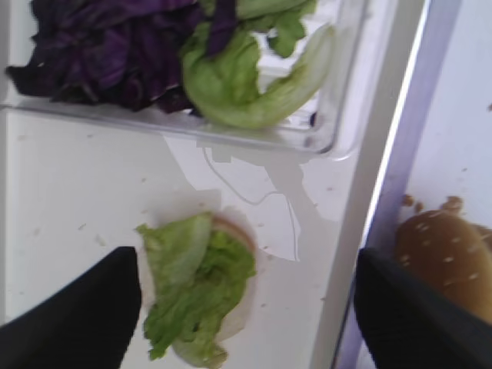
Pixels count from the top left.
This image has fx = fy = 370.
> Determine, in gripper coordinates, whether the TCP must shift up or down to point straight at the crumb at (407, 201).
down
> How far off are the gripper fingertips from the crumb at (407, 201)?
0.172 metres
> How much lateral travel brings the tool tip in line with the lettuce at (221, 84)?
0.015 metres to the left
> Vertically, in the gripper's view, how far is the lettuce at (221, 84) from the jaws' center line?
0.040 metres up
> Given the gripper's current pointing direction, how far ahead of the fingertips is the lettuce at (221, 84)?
0.131 metres
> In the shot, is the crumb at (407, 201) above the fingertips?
yes
